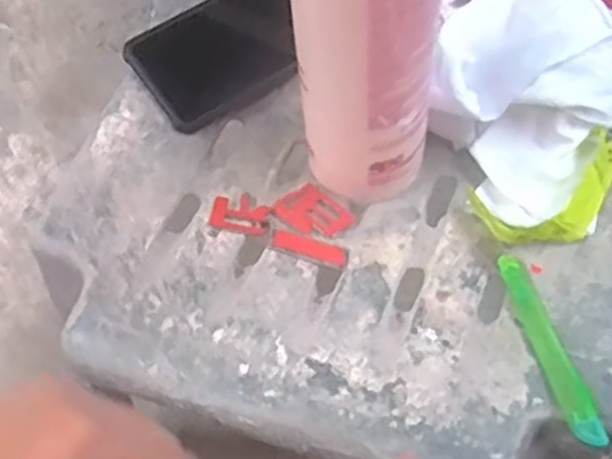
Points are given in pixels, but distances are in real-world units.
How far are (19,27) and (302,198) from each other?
791 mm

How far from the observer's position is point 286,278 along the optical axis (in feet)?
1.593

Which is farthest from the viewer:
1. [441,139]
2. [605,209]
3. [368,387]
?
[441,139]

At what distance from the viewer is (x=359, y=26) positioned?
0.382 metres

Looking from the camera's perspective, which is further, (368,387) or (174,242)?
(174,242)

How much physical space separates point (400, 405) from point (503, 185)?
0.554 feet

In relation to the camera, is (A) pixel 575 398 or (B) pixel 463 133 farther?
(B) pixel 463 133

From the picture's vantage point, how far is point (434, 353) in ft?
1.457

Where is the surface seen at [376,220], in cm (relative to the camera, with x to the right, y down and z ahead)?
(4.7, -0.6, 51.2)

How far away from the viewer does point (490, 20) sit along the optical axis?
0.510 meters

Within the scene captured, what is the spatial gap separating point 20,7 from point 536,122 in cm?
90.6

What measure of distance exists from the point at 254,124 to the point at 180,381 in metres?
0.204

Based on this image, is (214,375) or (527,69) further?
(527,69)

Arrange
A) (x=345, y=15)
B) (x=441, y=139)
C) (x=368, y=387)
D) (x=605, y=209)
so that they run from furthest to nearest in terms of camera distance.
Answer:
(x=441, y=139)
(x=605, y=209)
(x=368, y=387)
(x=345, y=15)

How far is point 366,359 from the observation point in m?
0.444

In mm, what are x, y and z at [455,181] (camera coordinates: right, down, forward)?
(101, -33, 527)

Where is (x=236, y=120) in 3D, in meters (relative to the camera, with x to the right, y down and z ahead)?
(-0.051, -0.079, 0.559)

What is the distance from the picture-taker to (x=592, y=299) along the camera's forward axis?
1.464ft

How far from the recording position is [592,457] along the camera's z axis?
1.445ft

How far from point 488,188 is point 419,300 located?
0.317 ft

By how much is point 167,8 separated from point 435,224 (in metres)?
0.251

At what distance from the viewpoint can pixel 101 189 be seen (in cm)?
50.3

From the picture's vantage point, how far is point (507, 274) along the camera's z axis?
1.520 ft
